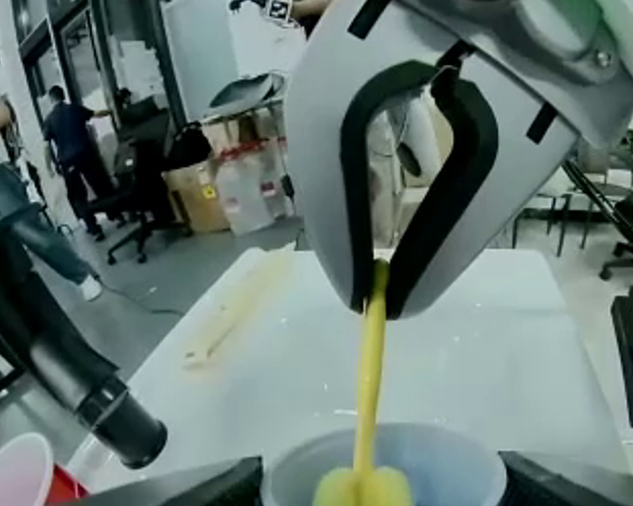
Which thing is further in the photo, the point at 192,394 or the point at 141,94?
the point at 141,94

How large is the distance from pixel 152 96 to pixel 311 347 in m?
2.77

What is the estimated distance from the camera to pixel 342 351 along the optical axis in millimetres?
269

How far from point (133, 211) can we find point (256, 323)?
90.12 inches

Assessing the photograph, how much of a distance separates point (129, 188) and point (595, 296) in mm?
3000

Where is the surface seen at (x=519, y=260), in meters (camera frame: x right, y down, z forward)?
(0.244, 0.001, 0.324)

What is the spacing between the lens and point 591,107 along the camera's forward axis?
0.249 feet

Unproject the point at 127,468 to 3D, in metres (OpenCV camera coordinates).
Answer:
(-0.153, 0.154, 0.189)

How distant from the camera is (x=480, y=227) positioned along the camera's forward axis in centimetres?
10.3

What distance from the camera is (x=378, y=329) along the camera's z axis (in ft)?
0.37

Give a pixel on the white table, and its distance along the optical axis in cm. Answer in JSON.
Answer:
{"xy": [552, 349], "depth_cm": 20.9}

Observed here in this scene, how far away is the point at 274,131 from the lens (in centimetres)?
222.0

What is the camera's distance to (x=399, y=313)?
4.76 inches

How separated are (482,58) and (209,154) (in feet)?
7.52

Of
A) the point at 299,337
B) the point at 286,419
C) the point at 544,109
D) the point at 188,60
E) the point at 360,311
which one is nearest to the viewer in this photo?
the point at 544,109

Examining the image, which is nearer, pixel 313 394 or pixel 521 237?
pixel 313 394

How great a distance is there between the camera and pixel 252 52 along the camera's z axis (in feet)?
7.21

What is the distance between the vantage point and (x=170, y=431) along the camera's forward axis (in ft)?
0.71
